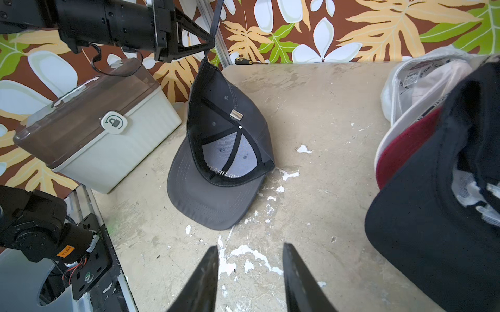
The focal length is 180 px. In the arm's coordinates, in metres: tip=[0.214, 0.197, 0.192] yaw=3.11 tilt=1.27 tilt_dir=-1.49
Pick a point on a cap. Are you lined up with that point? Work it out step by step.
Cap: pixel (223, 163)
Spot straight below the gripper: (299, 306)
Error right in the image ~ -0.107 m
Error up in the image ~ 0.216 m
Image right, in the arm's axes = (cos(yaw), sin(yaw)) = (cos(3.11), sin(3.11)) = (-1.000, 0.032)
Image up, in the arm's axes = (-sin(yaw), cos(yaw)) = (-0.032, -1.000)
Move = error right * image right + error up * image up = -0.107 * (-1.000, 0.032) + 0.216 * (-0.032, -1.000) = (0.100, -0.219) m
Target = tip + move = (0.214, 0.197) + (0.100, -0.219) = (0.314, -0.022) m
Distance to move = sqrt(0.100**2 + (-0.219)**2) = 0.241 m
Lined up (within 0.02 m)? 0.241 >= 0.02, so no
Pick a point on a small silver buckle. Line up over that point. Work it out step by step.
Small silver buckle: pixel (237, 115)
Spot straight below the gripper: (299, 306)
Error right in the image ~ -0.050 m
Error up in the image ~ 0.256 m
Image right, in the arm's axes = (cos(yaw), sin(yaw)) = (cos(3.11), sin(3.11)) = (-1.000, 0.032)
Image up, in the arm's axes = (-sin(yaw), cos(yaw)) = (-0.032, -1.000)
Move = error right * image right + error up * image up = -0.050 * (-1.000, 0.032) + 0.256 * (-0.032, -1.000) = (0.042, -0.258) m
Target = tip + move = (0.214, 0.197) + (0.042, -0.258) = (0.256, -0.061) m
Distance to move = sqrt(0.042**2 + (-0.258)**2) = 0.261 m
Lined up to begin with (within 0.02 m)? 0.261 >= 0.02, so no
